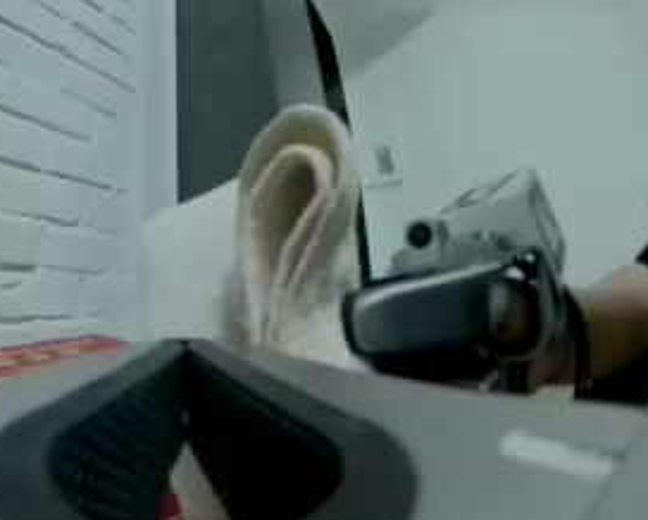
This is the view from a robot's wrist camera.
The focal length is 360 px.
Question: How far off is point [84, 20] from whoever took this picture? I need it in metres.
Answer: Approximately 0.396 m.

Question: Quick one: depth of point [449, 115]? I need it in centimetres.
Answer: I'd say 296.1 cm.

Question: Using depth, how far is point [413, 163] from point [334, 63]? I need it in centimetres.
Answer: About 114.2 cm apart.

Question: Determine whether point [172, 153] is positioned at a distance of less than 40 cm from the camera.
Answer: no

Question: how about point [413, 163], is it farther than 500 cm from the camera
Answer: no

